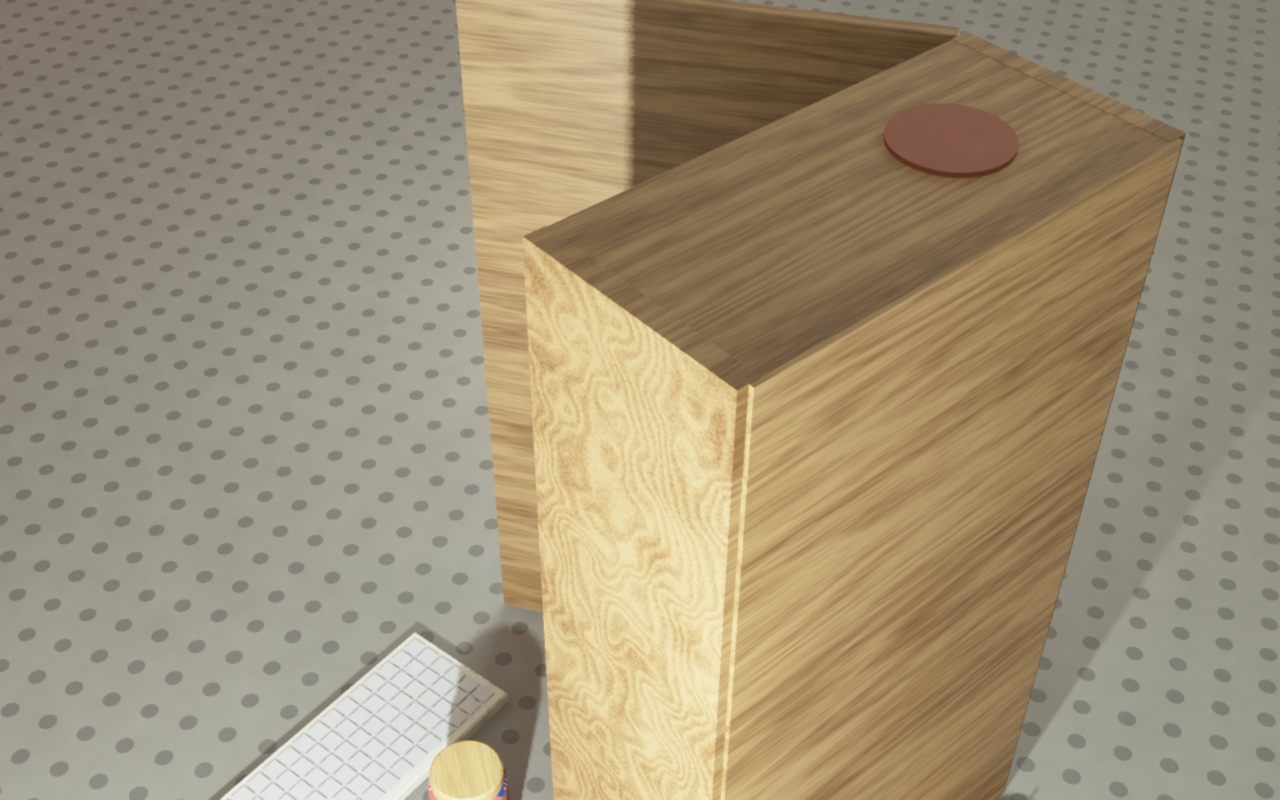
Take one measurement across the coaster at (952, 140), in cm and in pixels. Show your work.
True span ≈ 8.4 cm
Endpoints: (884, 132), (1017, 149)
Apparent span = sqrt((1017 - 884)^2 + (149 - 132)^2) = 134 px
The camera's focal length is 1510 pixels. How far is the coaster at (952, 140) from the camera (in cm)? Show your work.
Distance from the camera = focal length * true span / apparent span = 1510 * 8.4 / 134 = 94.7 cm
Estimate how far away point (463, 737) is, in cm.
147.2
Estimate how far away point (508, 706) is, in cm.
151.3
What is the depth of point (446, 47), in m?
2.567
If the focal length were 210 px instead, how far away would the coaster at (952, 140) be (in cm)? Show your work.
Distance from the camera = focal length * true span / apparent span = 210 * 8.4 / 134 = 13.2 cm
